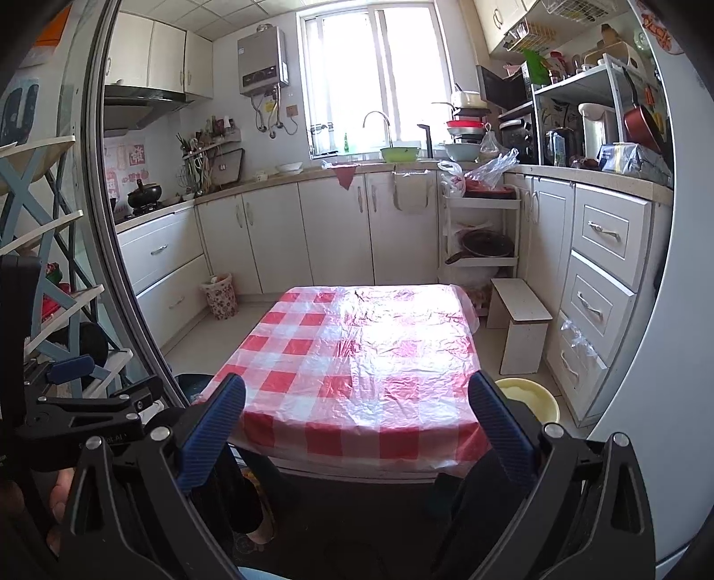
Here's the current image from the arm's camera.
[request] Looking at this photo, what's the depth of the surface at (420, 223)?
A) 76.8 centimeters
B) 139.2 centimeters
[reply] B)
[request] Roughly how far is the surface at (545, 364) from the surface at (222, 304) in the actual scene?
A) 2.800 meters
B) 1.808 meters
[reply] B)
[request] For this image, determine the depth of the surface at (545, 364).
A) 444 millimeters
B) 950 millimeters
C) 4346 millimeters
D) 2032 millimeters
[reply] B)
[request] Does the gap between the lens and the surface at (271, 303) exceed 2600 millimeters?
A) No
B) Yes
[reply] A)
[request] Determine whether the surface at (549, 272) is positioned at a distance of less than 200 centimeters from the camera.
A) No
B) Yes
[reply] B)
